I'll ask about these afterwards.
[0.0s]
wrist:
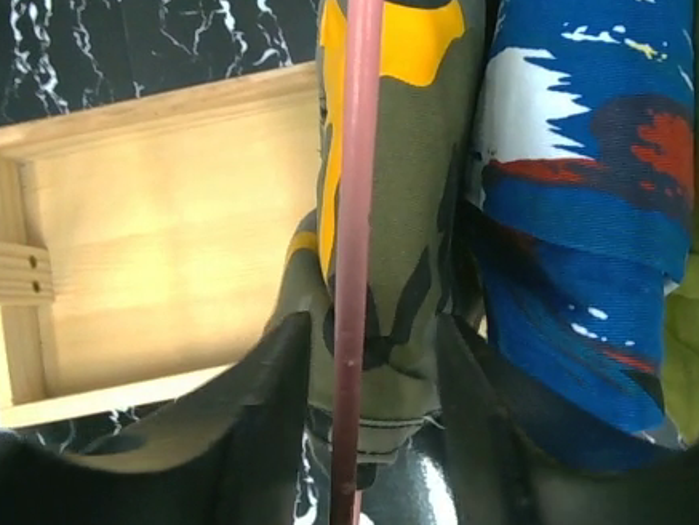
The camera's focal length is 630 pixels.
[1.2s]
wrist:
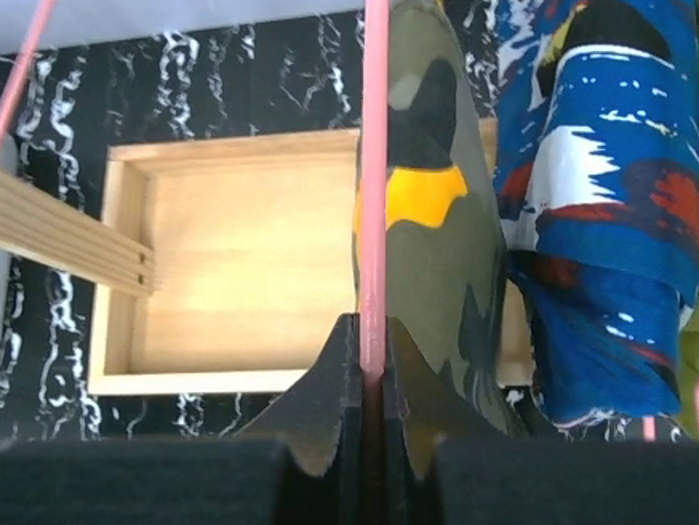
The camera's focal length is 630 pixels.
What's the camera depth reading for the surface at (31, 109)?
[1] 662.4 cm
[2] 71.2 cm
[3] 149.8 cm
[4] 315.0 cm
2
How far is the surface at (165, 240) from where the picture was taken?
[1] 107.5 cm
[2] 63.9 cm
2
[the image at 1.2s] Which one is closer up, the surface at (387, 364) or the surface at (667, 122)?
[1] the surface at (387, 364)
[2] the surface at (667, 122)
1
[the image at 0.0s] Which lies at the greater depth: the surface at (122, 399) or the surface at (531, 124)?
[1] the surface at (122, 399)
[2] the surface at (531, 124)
1
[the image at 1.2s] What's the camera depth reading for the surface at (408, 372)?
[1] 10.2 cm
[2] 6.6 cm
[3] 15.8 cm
1
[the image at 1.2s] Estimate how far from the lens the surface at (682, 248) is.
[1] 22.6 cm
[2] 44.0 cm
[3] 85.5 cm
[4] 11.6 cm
1
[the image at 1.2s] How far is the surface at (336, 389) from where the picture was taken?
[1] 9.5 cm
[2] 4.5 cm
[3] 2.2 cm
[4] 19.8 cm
1
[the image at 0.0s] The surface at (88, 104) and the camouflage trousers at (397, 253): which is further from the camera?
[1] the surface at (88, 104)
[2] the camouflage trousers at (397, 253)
1
